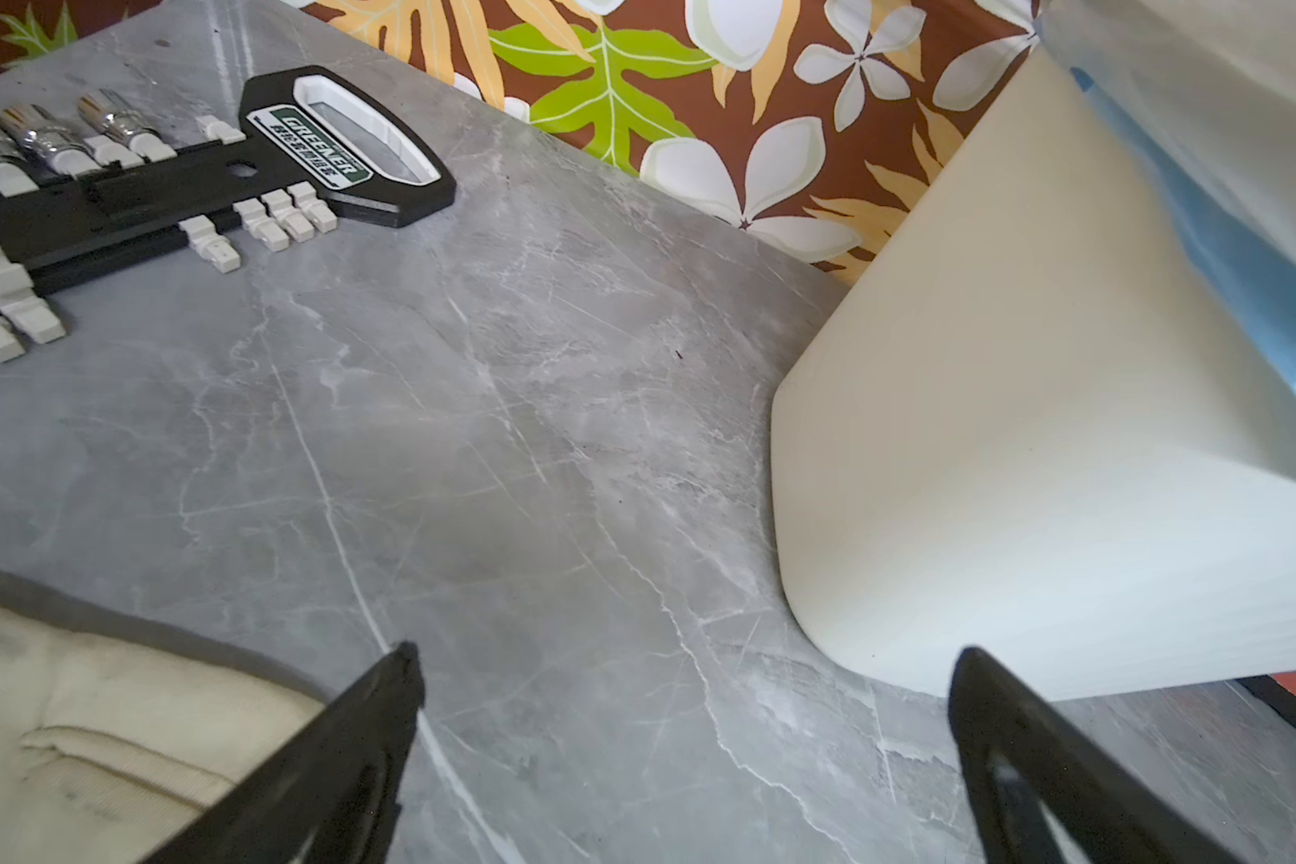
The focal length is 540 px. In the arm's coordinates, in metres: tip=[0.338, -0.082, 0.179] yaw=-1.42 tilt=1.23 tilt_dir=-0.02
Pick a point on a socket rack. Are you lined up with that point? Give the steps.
Socket rack: pixel (168, 180)
Going straight down, the gripper lands at: (498, 792)
Offset right in the picture ~ -0.222 m
Offset up in the picture ~ 0.228 m
Picture right, in the arm's axes = (cos(yaw), sin(yaw)) = (cos(-1.42), sin(-1.42)) = (0.150, -0.989)
Picture up, in the arm's axes = (-sin(yaw), cos(yaw)) = (0.989, 0.150)
Move = offset right * picture right + offset up * picture up = -0.222 * (0.150, -0.989) + 0.228 * (0.989, 0.150) = (0.192, 0.254) m
New position = tip + move = (0.338, -0.082) + (0.192, 0.254) = (0.530, 0.172) m
Distance to move = sqrt(0.192**2 + 0.254**2) = 0.318 m
Lined up (within 0.02 m)? 0.318 >= 0.02, so no
